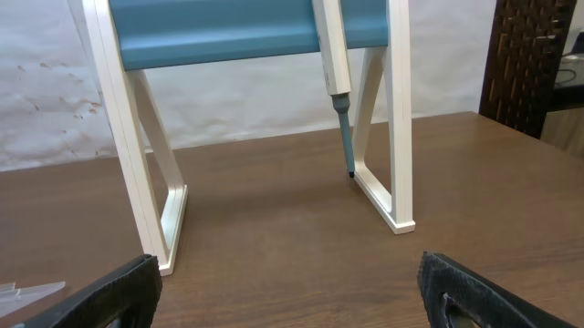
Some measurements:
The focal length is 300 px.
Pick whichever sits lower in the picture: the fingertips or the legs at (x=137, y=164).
In the picture, the fingertips appear lower than the legs at (x=137, y=164).

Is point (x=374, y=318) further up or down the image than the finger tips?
Point (x=374, y=318) is further down in the image.

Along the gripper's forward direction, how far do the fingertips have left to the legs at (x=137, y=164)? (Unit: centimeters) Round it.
Roughly 19cm ahead of the tips.

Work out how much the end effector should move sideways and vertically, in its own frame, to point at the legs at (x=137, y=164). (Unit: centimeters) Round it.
Move 15cm to the left and 6cm down.

